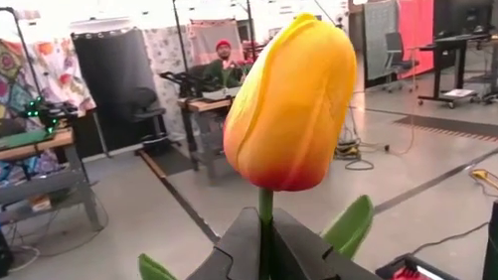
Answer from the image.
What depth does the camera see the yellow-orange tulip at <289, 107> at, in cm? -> I'd estimate 8.2 cm.
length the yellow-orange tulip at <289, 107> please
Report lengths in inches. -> My estimate is 1.9 in.
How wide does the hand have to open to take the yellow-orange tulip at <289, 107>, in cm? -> Just about 2.9 cm.
